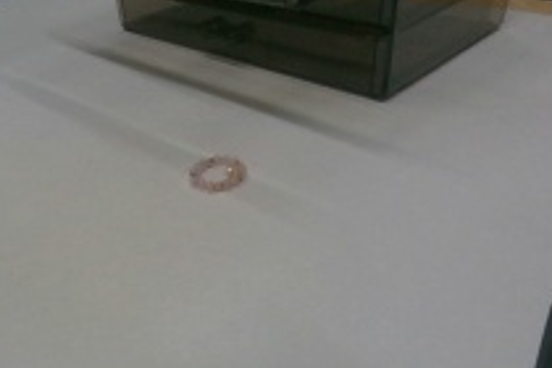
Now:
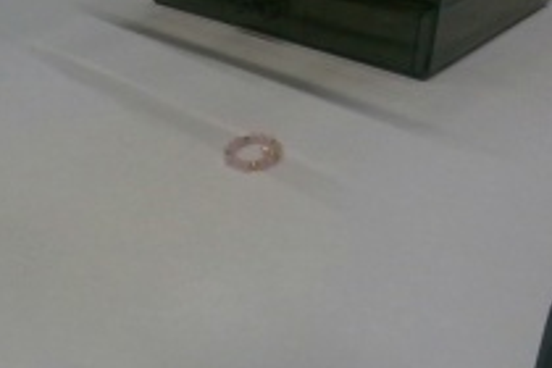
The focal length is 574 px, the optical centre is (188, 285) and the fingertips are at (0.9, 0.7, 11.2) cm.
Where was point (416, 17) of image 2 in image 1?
[373, 41]
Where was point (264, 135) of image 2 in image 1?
[228, 156]
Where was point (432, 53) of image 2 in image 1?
[389, 76]
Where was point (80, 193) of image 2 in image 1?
[49, 215]
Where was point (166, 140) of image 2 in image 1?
[133, 163]
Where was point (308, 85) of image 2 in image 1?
[271, 108]
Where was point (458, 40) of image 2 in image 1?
[415, 63]
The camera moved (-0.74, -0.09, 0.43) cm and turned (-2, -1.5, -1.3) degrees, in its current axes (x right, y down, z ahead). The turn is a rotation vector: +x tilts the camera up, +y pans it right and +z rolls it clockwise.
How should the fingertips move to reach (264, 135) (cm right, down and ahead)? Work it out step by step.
In image 1: (228, 156)
Lens distortion: small
With the camera's turn undone = (228, 156) rotated by (2, 1.5, 1.3) degrees = (247, 136)
Shift in x = 247 − 264 = -17 px
Pixels from centre = 247 − 188 = 59 px
Depth = (focal length × move right − pixels from centre × move ahead) ÷ shift = (574 × (-0.74) − 59 × 0.43) ÷ (-17) = (-424.76 − 25.37) ÷ (-17) = -450.13 ÷ (-17) = 26.5 cm
Right of the camera = (x − centre x) × depth ÷ focal length = (264 − 188) × 26.5 ÷ 574 = 3.5 cm
Down from the camera = (y − centre y) × depth ÷ focal length = (135 − 285) × 26.5 ÷ 574 = -6.9 cm
From the fingertips = (right, down, depth) − fingertips = (3.5, -6.9, 26.5) − (0.9, 0.7, 11.2) = (2.6, -7.6, 15.3) cm
Between the fingers? no
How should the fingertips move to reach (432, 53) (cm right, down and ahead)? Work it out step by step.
In image 1: (389, 76)
Lens distortion: small
With the camera's turn undone = (389, 76) rotated by (2, 1.5, 1.3) degrees = (414, 56)
Shift in x = 414 − 432 = -18 px
Pixels from centre = 414 − 188 = 226 px
Depth = (focal length × move right − pixels from centre × move ahead) ÷ shift = (574 × (-0.74) − 226 × 0.43) ÷ (-18) = (-424.76 − 97.18) ÷ (-18) = -521.94 ÷ (-18) = 29.0 cm
Right of the camera = (x − centre x) × depth ÷ focal length = (432 − 188) × 29.0 ÷ 574 = 12.3 cm
Down from the camera = (y − centre y) × depth ÷ focal length = (53 − 285) × 29.0 ÷ 574 = -11.7 cm
From the fingertips = (right, down, depth) − fingertips = (12.3, -11.7, 29.0) − (0.9, 0.7, 11.2) = (11.4, -12.4, 17.8) cm
Between the fingers? no
